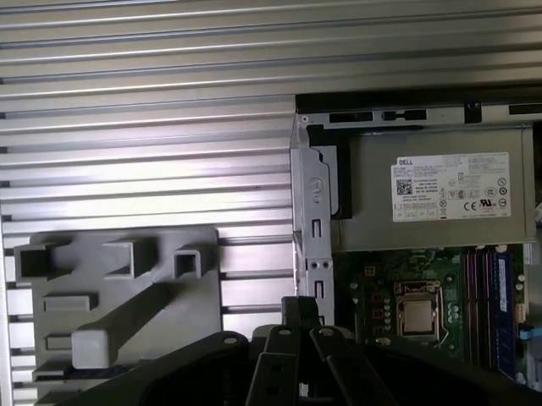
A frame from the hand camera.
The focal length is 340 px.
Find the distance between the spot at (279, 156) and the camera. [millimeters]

The camera is 374mm from the spot at (279, 156).

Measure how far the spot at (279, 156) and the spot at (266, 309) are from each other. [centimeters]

My estimate is 17.4cm.

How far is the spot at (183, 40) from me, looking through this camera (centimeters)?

Close to 37.3cm.

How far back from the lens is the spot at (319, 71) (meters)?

About 0.368m.

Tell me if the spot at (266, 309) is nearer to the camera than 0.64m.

Yes

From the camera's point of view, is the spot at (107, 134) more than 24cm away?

Yes

